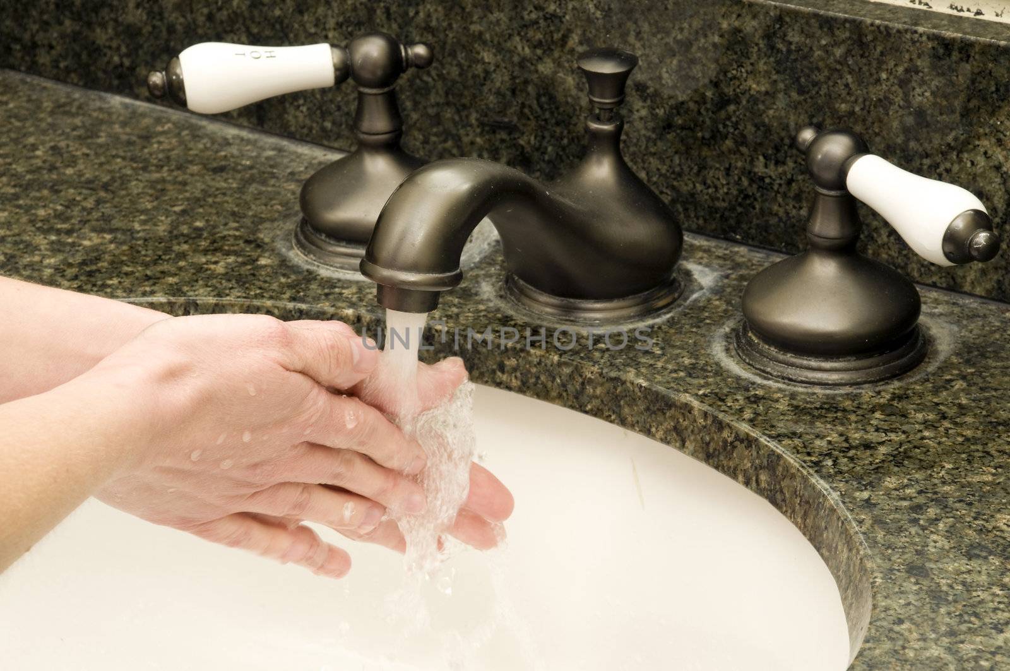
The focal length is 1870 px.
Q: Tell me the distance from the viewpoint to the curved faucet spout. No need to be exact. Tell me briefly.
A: Close to 675 mm.
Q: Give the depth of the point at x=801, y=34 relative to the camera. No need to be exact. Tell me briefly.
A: Its depth is about 702 mm.
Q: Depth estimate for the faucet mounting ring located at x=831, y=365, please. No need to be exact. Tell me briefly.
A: Roughly 665 mm from the viewpoint.
